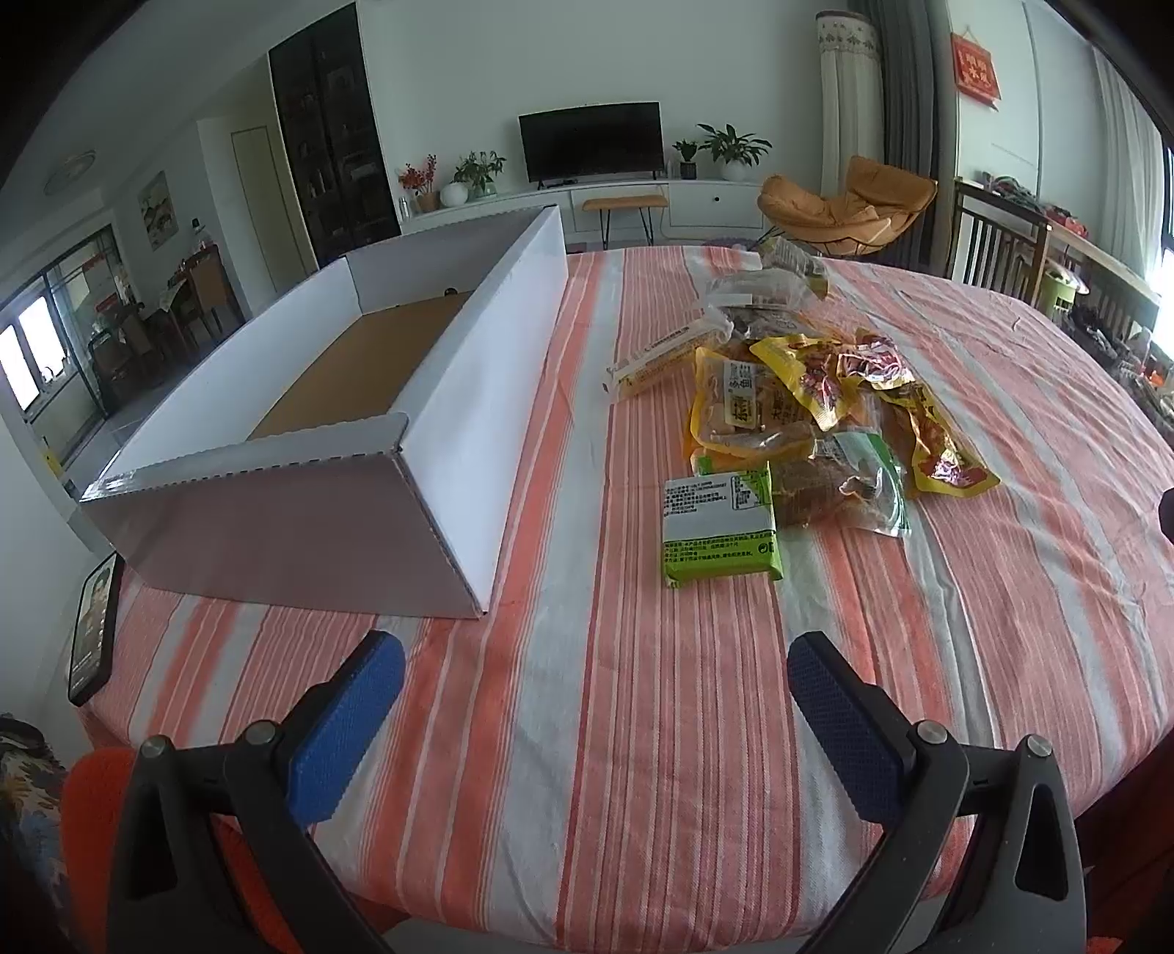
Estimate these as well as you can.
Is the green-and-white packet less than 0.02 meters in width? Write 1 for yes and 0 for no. 0
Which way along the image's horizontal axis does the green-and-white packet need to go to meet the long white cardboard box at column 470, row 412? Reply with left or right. left
